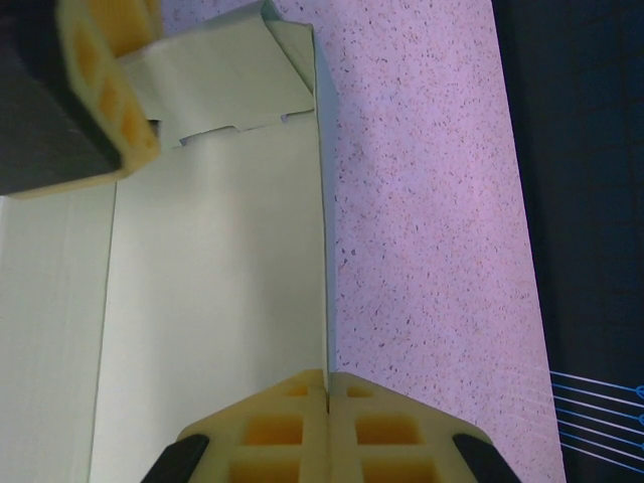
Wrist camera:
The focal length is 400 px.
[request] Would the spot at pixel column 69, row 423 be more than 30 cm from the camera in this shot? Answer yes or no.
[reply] No
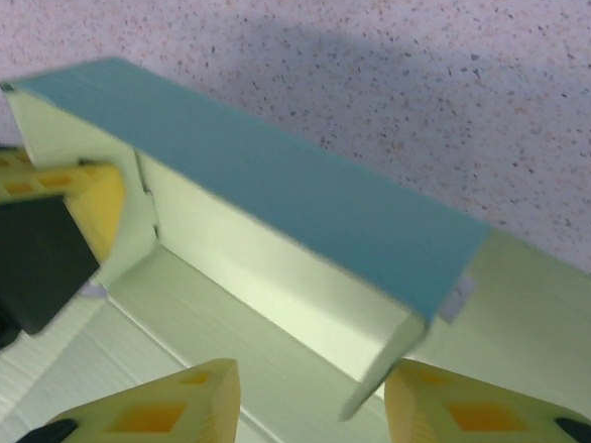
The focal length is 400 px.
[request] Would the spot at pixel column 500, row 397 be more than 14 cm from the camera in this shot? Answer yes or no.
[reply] No
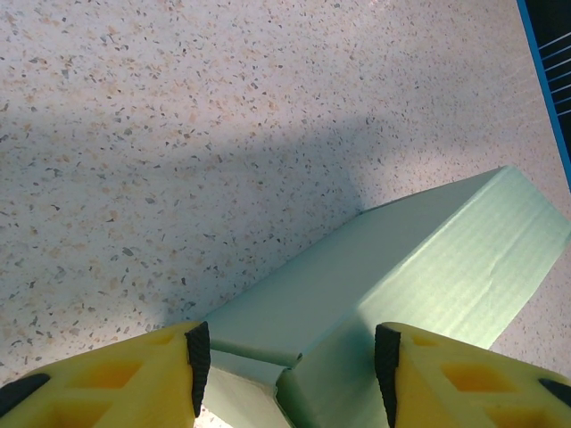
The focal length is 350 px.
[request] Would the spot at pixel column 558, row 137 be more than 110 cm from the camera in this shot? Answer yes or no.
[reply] No
